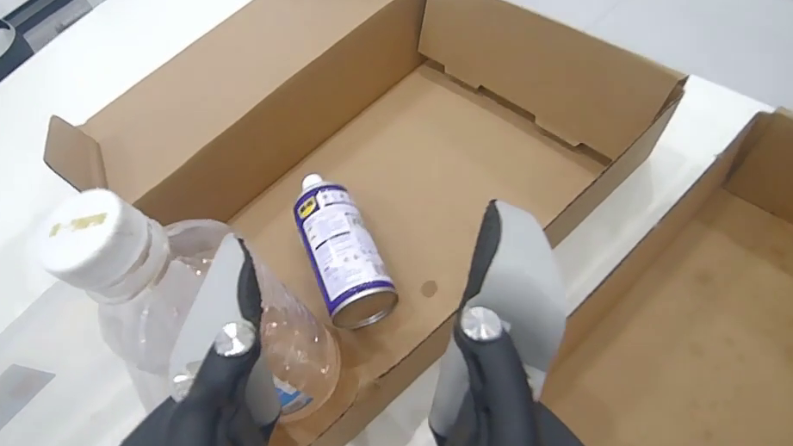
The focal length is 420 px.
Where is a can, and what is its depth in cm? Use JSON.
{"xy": [353, 280], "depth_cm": 24.5}
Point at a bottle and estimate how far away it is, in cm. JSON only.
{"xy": [142, 270], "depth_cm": 12.9}
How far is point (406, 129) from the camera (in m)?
0.35
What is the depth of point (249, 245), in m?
0.33
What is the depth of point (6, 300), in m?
0.38
